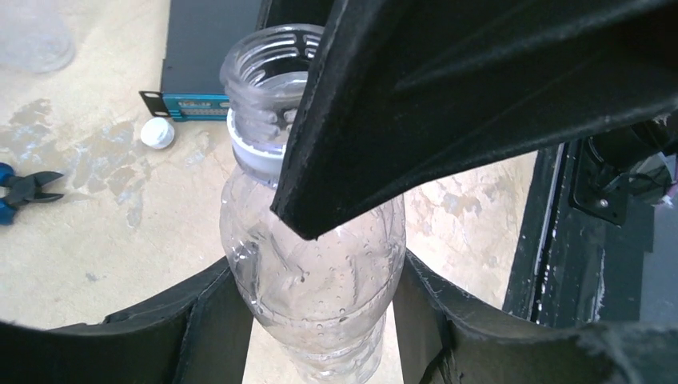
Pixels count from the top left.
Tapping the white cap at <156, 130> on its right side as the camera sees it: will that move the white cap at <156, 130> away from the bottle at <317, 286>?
yes

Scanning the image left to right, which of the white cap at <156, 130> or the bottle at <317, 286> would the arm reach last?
the bottle

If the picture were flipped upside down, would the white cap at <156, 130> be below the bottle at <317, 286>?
yes

